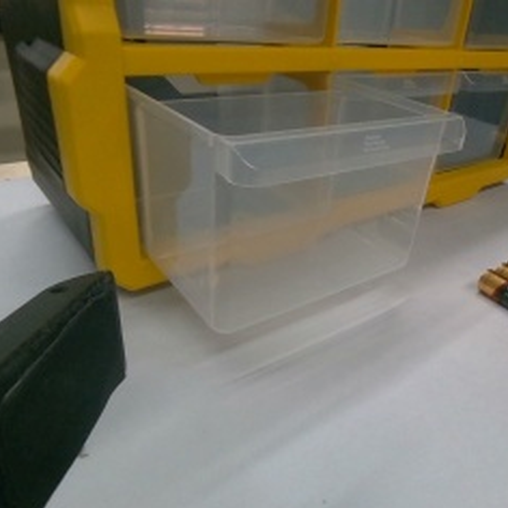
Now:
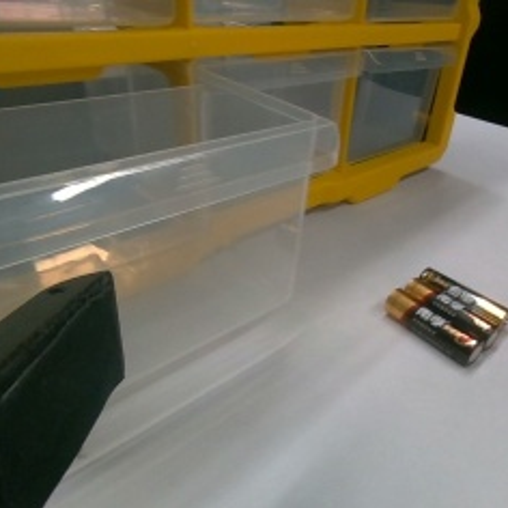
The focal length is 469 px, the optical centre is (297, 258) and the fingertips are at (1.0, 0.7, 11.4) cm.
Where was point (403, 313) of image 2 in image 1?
[495, 289]
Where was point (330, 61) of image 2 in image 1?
[432, 79]
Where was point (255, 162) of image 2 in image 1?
[407, 139]
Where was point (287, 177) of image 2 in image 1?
[422, 154]
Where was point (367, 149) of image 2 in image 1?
[451, 161]
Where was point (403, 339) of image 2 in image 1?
[495, 311]
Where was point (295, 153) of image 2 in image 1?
[429, 137]
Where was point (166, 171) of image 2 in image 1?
[353, 136]
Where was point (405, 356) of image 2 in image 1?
[498, 322]
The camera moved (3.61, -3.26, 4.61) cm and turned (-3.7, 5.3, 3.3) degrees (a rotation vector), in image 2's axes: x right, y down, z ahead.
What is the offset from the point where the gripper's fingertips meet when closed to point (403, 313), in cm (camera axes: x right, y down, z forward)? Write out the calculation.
In image 1: (495, 289)
Lens distortion: small
With the camera's turn undone = (495, 289) rotated by (3.7, -5.3, -3.3) degrees = (446, 248)
Disparity in y = 248 - 313 = -65 px
Pixels from centre = 248 - 258 = -10 px
Depth = (focal length * move down - pixels from centre * move ahead) / disparity = (469 * (-3.26) - (-10) * 4.61) / (-65) = (-1528.94 - (-46.1)) / (-65) = -1482.84 / (-65) = 22.8 cm
Right of the camera = (x - centre x) * depth / focal length = (403 - 297) * 22.8 / 469 = 5.2 cm
Down from the camera = (y - centre y) * depth / focal length = (313 - 258) * 22.8 / 469 = 2.7 cm
Offset = (right, down, depth) - fingertips = (5.2, 2.7, 22.8) - (1.0, 0.7, 11.4) = (4.2, 2.0, 11.4) cm
Would closing now pinch that exact spot? no
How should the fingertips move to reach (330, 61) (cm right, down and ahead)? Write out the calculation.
In image 1: (432, 79)
Lens distortion: small
With the camera's turn undone = (432, 79) rotated by (3.7, -5.3, -3.3) degrees = (378, 41)
Disparity in x = 378 - 330 = 48 px
Pixels from centre = 378 - 297 = 81 px
Depth = (focal length * move right - pixels from centre * move ahead) / disparity = (469 * 3.61 - 81 * 4.61) / 48 = (1693.09 - 373.41) / 48 = 1319.68 / 48 = 27.5 cm
Right of the camera ≈ 2.0 cm
Down from the camera ≈ -11.7 cm
Offset = (right, down, depth) - fingertips = (2.0, -11.7, 27.5) - (1.0, 0.7, 11.4) = (1.0, -12.4, 16.1) cm
Would closing now pinch that exact spot? no
